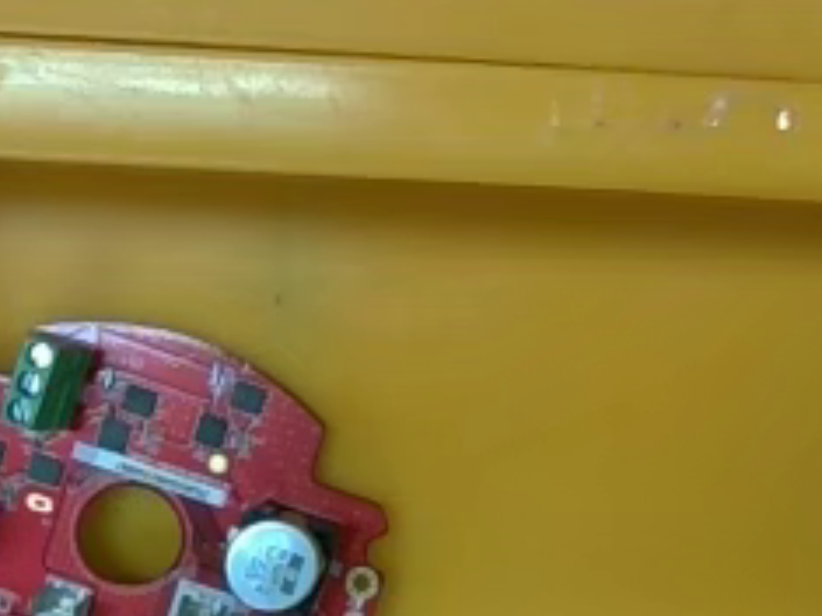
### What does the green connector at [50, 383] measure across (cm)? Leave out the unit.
1.1

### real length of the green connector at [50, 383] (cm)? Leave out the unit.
1.7

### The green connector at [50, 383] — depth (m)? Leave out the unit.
0.234

